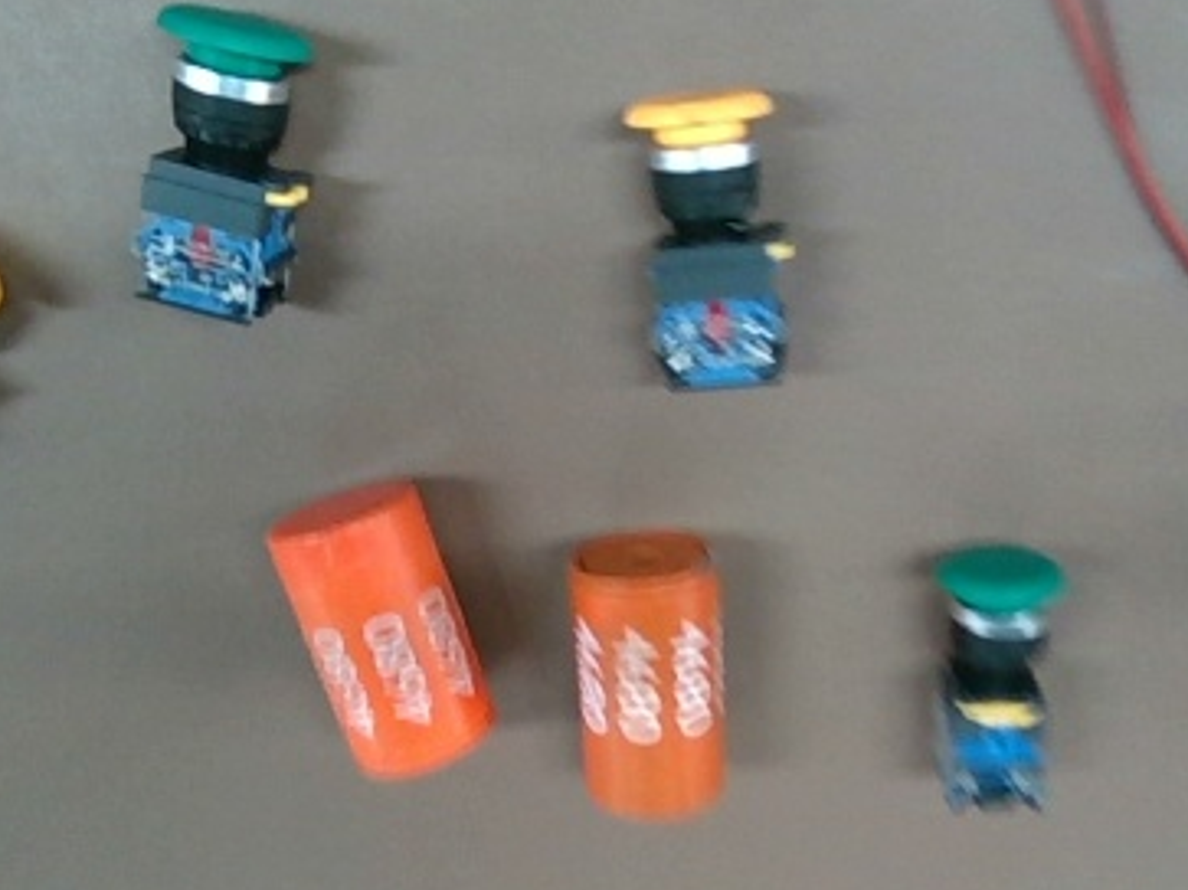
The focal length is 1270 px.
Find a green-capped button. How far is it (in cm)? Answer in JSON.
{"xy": [227, 40], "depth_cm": 32.9}
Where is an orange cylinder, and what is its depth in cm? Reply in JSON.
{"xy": [646, 613], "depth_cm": 36.6}
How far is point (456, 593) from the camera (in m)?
0.415
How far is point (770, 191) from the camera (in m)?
0.365
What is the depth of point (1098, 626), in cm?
41.3
